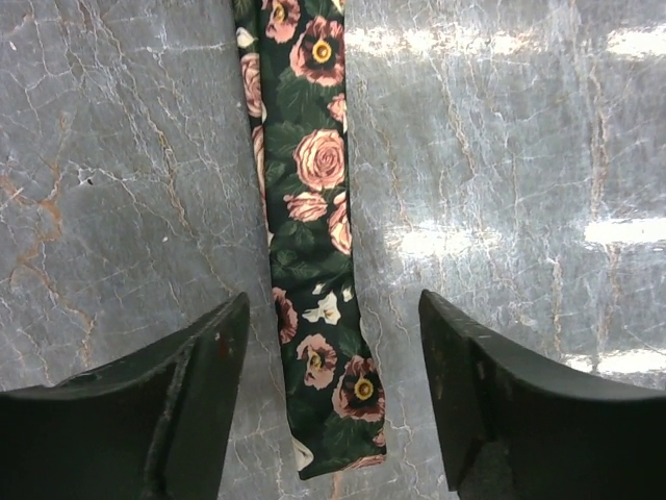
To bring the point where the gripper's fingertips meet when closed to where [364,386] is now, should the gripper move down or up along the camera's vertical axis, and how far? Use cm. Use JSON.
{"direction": "down", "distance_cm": 3.2}

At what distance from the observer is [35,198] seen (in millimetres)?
162

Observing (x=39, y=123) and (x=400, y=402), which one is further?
(x=400, y=402)

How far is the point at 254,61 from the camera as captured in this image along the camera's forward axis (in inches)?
5.97

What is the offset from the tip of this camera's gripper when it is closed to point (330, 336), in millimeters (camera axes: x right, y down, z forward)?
(-2, 14, 6)

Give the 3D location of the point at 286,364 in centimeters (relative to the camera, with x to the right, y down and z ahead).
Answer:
(-2.0, 4.3, 15.5)

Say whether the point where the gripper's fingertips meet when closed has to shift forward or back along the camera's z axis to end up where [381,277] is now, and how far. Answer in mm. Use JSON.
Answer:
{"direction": "forward", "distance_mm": 37}

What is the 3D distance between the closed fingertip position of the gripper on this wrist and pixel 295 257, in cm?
2.3

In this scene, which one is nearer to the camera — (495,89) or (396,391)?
(495,89)

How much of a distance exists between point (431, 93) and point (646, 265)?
138 mm

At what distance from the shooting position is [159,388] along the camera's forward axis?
7.6 cm

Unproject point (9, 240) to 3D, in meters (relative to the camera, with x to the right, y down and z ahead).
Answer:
(-0.135, -0.005, 0.165)

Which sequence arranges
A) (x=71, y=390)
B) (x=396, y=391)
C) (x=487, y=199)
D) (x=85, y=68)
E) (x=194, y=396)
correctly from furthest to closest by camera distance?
(x=396, y=391) > (x=487, y=199) > (x=85, y=68) > (x=194, y=396) > (x=71, y=390)

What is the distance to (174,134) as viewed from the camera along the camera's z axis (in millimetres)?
162

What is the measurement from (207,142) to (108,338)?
97 mm

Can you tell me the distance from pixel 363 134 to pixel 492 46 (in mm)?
64

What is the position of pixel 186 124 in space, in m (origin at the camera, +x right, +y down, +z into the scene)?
(-0.060, -0.050, 0.161)

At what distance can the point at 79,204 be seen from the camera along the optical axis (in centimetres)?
16.5

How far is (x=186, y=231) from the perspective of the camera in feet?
0.564

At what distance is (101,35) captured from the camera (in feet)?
0.493

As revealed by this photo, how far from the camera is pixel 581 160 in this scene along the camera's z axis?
7.16 inches

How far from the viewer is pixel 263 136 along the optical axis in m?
0.154

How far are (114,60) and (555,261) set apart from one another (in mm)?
207

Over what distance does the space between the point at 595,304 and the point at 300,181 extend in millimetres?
159

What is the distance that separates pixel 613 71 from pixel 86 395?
0.216m

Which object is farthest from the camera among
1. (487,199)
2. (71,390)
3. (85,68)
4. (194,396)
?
(487,199)
